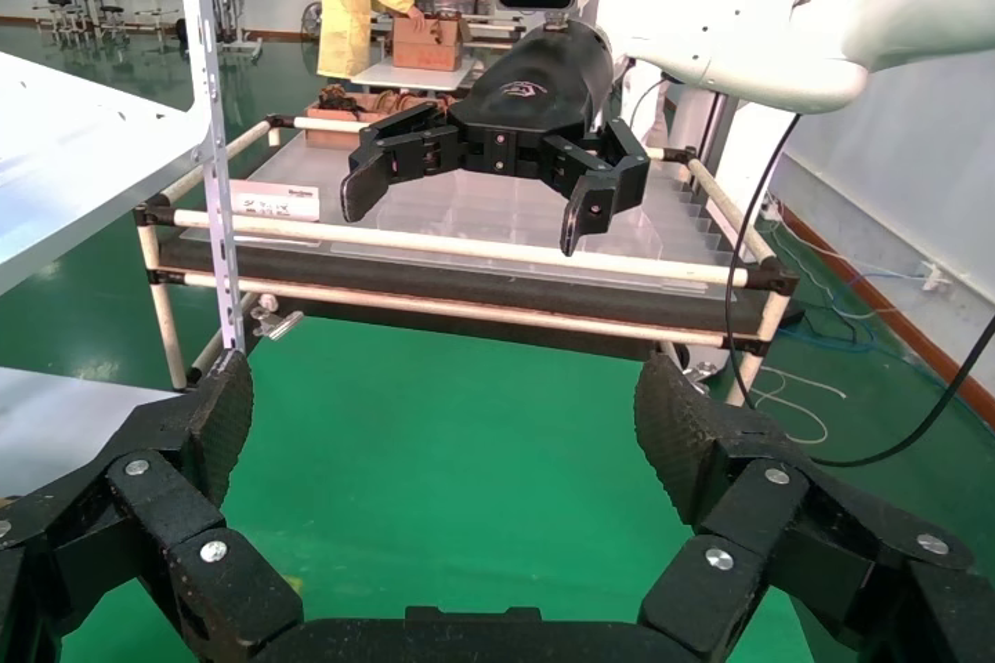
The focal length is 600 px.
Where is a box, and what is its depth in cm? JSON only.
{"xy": [427, 49], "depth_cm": 339.6}
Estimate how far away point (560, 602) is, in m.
0.51
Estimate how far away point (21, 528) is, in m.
0.09
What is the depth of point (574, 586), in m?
0.53
